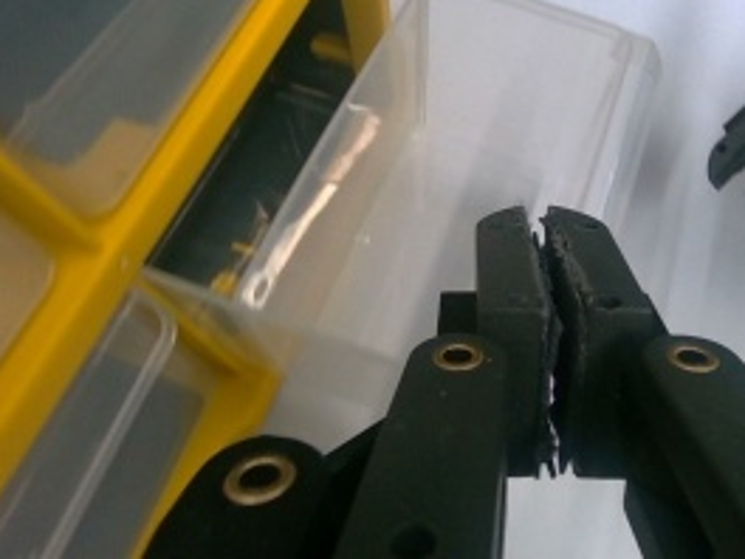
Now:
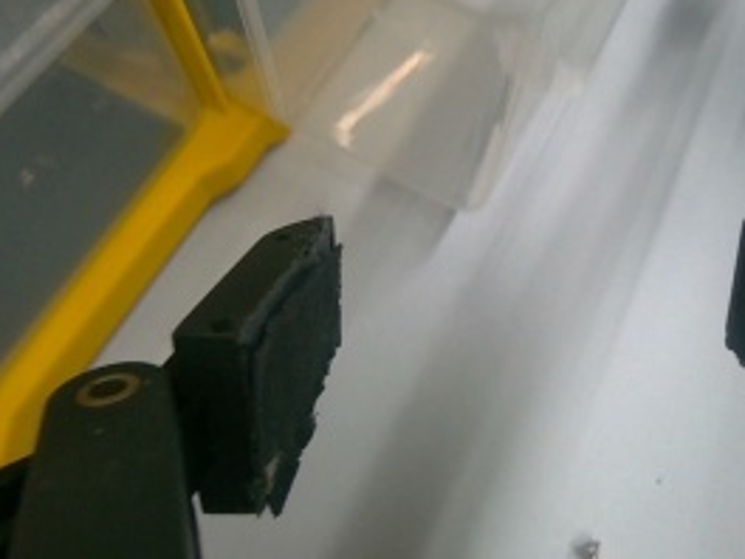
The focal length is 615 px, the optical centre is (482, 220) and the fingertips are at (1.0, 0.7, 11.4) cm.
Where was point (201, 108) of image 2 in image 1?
[213, 374]
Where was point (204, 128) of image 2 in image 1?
[218, 388]
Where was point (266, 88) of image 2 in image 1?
[261, 343]
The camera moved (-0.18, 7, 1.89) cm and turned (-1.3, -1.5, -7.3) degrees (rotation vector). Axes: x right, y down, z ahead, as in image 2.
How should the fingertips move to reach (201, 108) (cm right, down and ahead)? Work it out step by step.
In image 1: (213, 374)
Lens distortion: small
Corrected for the turn = (213, 374) rotated by (1.3, 1.5, 7.3) degrees = (217, 324)
Disparity in y = 324 - 108 = 216 px
Pixels from centre = 324 - 220 = 104 px
Depth = (focal length · move down - pixels from centre · move ahead) / disparity = (615 · 7 - 104 · 1.89) / 216 = (4305 - 196.56) / 216 = 4108.44 / 216 = 19.0 cm
Right of the camera = (x - centre x) · depth / focal length = (201 - 482) · 19.0 / 615 = -8.7 cm
Down from the camera = (y - centre y) · depth / focal length = (108 - 220) · 19.0 / 615 = -3.5 cm
From the fingertips = (right, down, depth) - fingertips = (-8.7, -3.5, 19.0) - (1.0, 0.7, 11.4) = (-9.7, -4.2, 7.6) cm
Between the fingers? no
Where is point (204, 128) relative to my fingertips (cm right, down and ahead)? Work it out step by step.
In image 1: (218, 388)
Lens distortion: small
Corrected for the turn = (218, 388) rotated by (1.3, 1.5, 7.3) degrees = (220, 338)
Disparity in y = 338 - 128 = 210 px
Pixels from centre = 338 - 220 = 118 px
Depth = (focal length · move down - pixels from centre · move ahead) / disparity = (615 · 7 - 118 · 1.89) / 210 = (4305 - 223.02) / 210 = 4081.98 / 210 = 19.4 cm
Right of the camera = (x - centre x) · depth / focal length = (204 - 482) · 19.4 / 615 = -8.8 cm
Down from the camera = (y - centre y) · depth / focal length = (128 - 220) · 19.4 / 615 = -2.9 cm
From the fingertips = (right, down, depth) - fingertips = (-8.8, -2.9, 19.4) - (1.0, 0.7, 11.4) = (-9.8, -3.6, 8.0) cm
Between the fingers? no
